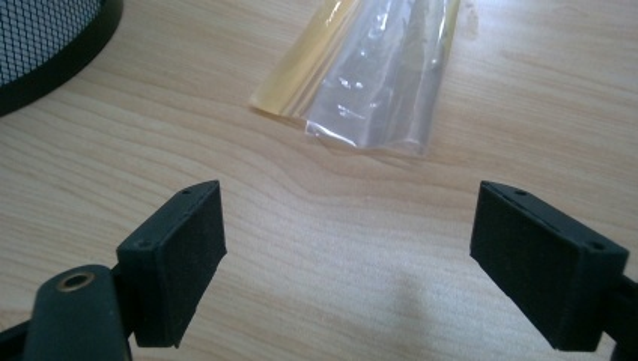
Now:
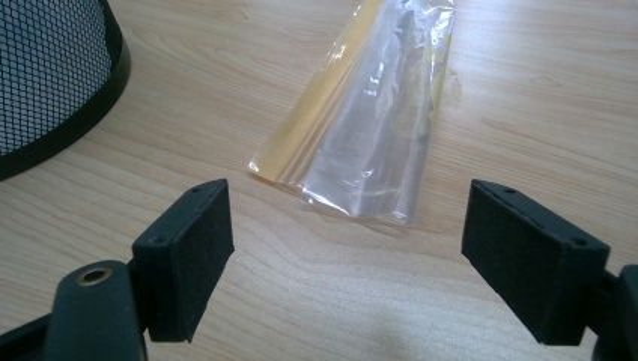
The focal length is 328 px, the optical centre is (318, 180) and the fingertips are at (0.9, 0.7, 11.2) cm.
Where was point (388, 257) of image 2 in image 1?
[400, 188]
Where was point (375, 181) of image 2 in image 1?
[384, 112]
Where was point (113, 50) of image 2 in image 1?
out of view
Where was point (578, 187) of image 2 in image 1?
[603, 118]
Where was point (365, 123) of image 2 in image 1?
[373, 57]
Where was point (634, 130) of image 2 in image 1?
out of view
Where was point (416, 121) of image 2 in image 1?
[428, 53]
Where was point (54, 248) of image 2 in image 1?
[51, 184]
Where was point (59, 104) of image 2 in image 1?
[45, 41]
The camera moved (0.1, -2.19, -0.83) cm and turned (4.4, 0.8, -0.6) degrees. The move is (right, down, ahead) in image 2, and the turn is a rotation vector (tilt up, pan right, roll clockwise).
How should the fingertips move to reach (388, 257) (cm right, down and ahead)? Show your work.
In image 1: (400, 188)
Lens distortion: small
With the camera's turn undone = (400, 188) rotated by (-4.4, -0.8, 0.6) degrees = (395, 214)
Parallax in y = 214 - 257 = -43 px
Pixels from centre = 214 - 180 = 34 px
Depth = (focal length * move down - pixels from centre * move ahead) / parallax = (328 * (-2.19) - 34 * (-0.83)) / (-43) = (-718.32 - (-28.22)) / (-43) = -690.1 / (-43) = 16.0 cm
Right of the camera = (x - centre x) * depth / focal length = (388 - 318) * 16.0 / 328 = 3.4 cm
Down from the camera = (y - centre y) * depth / focal length = (257 - 180) * 16.0 / 328 = 3.8 cm
Offset = (right, down, depth) - fingertips = (3.4, 3.8, 16.0) - (0.9, 0.7, 11.2) = (2.5, 3.1, 4.8) cm
Is that point where the fingertips would close? no
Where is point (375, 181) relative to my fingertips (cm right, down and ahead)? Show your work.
In image 1: (384, 112)
Lens distortion: small
With the camera's turn undone = (384, 112) rotated by (-4.4, -0.8, 0.6) degrees = (379, 139)
Parallax in y = 139 - 181 = -42 px
Pixels from centre = 139 - 180 = -41 px
Depth = (focal length * move down - pixels from centre * move ahead) / parallax = (328 * (-2.19) - (-41) * (-0.83)) / (-42) = (-718.32 - 34.03) / (-42) = -752.35 / (-42) = 17.9 cm
Right of the camera = (x - centre x) * depth / focal length = (375 - 318) * 17.9 / 328 = 3.1 cm
Down from the camera = (y - centre y) * depth / focal length = (181 - 180) * 17.9 / 328 = 0.1 cm
Offset = (right, down, depth) - fingertips = (3.1, 0.1, 17.9) - (0.9, 0.7, 11.2) = (2.2, -0.6, 6.7) cm
Is that point where the fingertips would close? no
